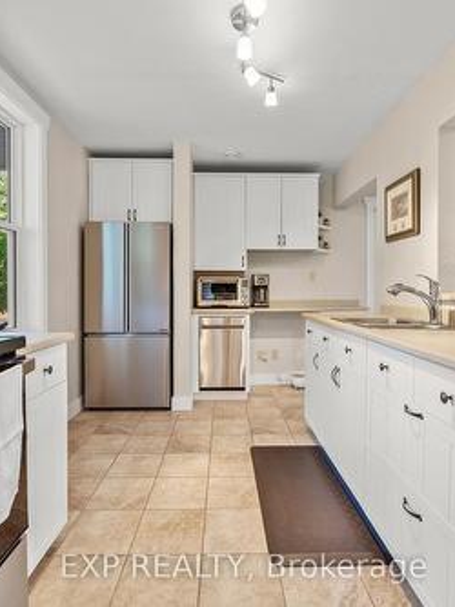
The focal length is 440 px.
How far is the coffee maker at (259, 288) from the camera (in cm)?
492.2
